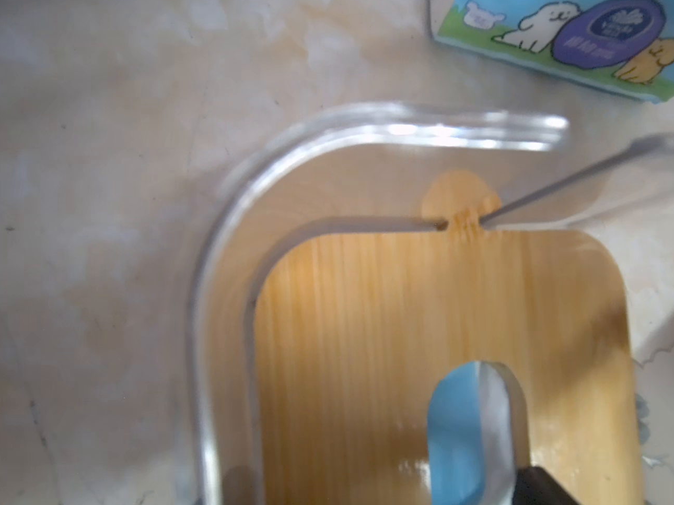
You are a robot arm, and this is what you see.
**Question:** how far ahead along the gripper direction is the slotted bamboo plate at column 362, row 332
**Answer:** About 0.011 m

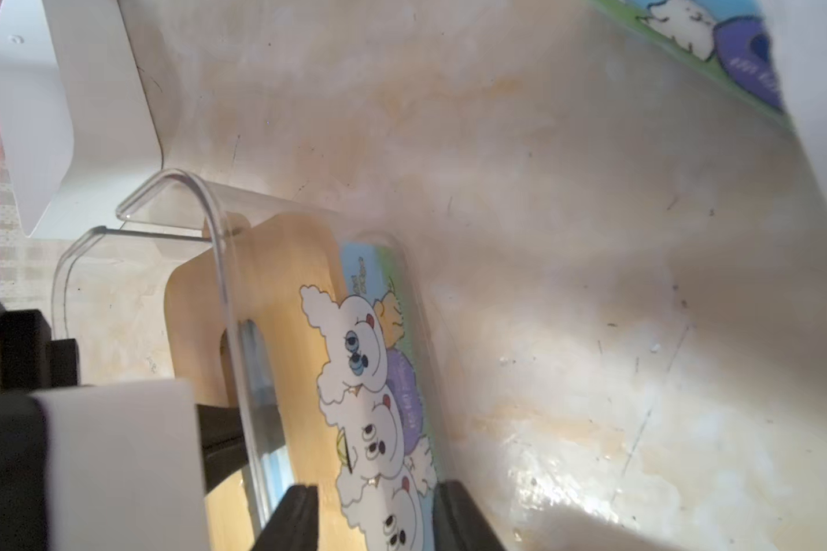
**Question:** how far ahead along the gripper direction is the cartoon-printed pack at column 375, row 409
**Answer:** About 0.042 m

